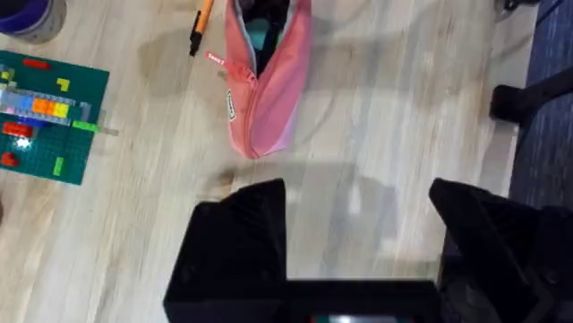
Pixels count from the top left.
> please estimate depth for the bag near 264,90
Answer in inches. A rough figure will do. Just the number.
14
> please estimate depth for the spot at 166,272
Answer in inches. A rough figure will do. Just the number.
17
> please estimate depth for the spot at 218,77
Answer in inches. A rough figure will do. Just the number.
18
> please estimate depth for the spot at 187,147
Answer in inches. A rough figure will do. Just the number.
17
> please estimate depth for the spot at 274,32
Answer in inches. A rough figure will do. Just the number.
16
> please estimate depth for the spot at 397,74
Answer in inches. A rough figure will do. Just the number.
17
